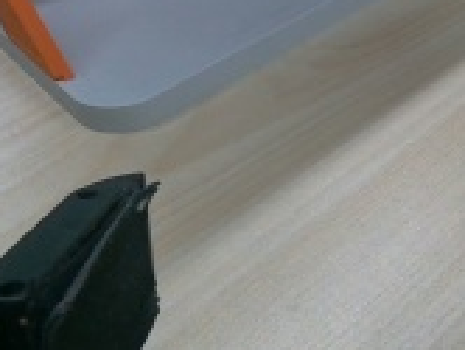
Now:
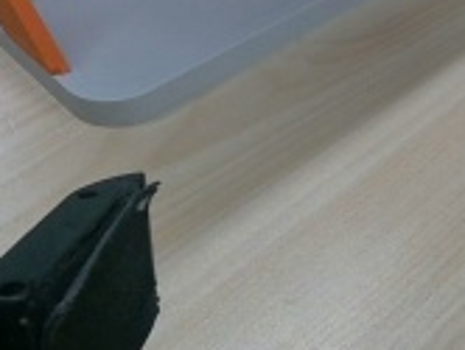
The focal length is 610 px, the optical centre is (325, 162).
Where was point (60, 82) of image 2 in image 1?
[63, 88]
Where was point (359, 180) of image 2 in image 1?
[362, 185]
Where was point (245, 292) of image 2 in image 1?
[247, 298]
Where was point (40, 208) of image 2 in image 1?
[44, 214]
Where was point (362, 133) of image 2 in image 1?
[365, 137]
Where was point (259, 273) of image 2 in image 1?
[261, 278]
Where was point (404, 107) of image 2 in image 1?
[407, 112]
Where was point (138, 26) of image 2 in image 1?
[142, 32]
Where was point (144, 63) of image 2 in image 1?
[147, 68]
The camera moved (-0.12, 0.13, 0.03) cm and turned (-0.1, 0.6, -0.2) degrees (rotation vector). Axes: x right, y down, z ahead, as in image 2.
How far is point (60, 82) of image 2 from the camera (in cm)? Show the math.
In image 1: (63, 88)
Lens distortion: small
With the camera's turn undone = (63, 88) rotated by (0.1, -0.6, 0.2) degrees = (56, 86)
Shift in x = 56 - 60 = -4 px, too small to triangulate
Depth ≈ 21.7 cm
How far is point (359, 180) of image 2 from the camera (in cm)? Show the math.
In image 1: (362, 185)
Lens distortion: small
With the camera's turn undone = (362, 185) rotated by (0.1, -0.6, 0.2) degrees = (356, 184)
Shift in y = 184 - 180 = 4 px, too small to triangulate
Depth ≈ 19.9 cm
